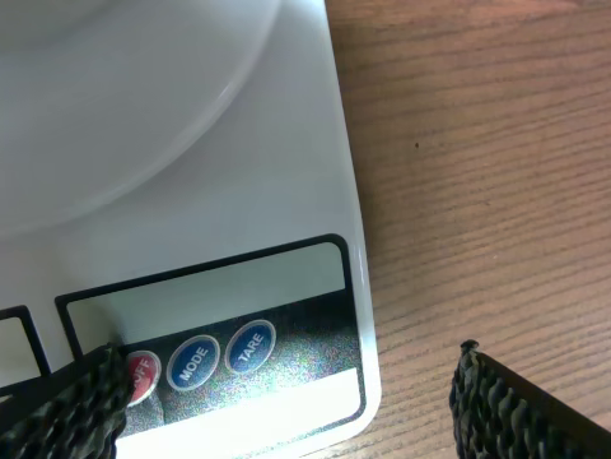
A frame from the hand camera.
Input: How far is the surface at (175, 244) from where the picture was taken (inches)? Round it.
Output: about 4 in
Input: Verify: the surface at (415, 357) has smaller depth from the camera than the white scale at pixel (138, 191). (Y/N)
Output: N
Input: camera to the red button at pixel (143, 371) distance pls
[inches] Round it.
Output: about 4 in
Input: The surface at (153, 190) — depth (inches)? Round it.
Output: about 4 in
